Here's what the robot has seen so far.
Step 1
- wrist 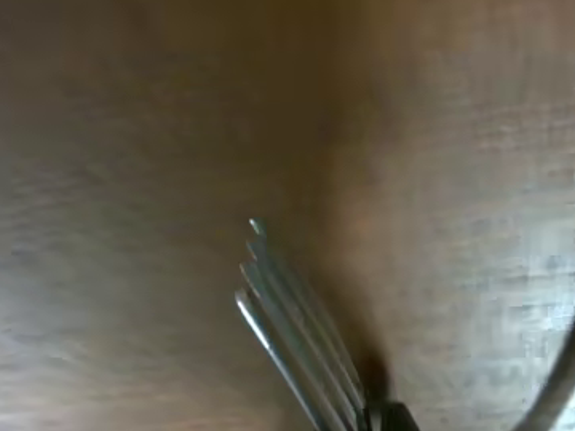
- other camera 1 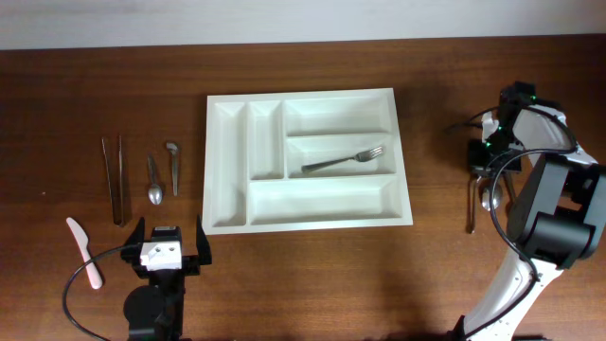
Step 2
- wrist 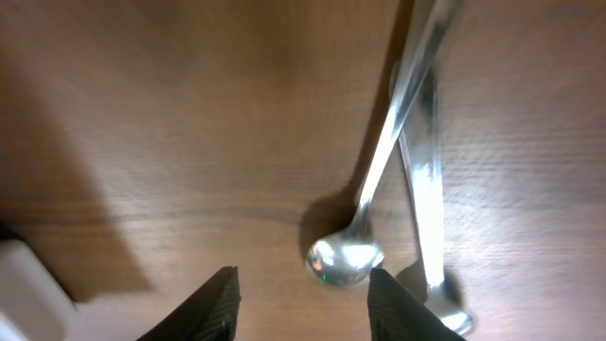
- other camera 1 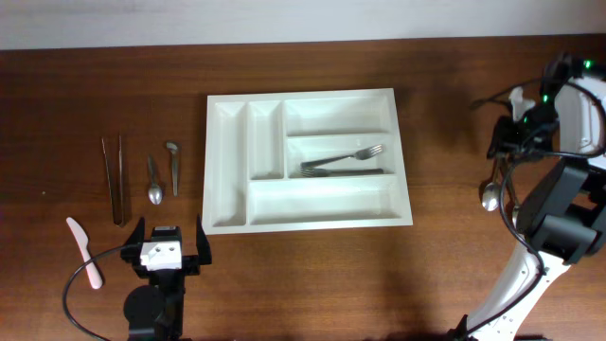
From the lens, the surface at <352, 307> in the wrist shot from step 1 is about 3.5 inches away.
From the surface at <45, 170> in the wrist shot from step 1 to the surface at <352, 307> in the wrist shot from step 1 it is 2.1 inches.
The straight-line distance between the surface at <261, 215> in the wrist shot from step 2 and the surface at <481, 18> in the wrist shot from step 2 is 5.5 inches.
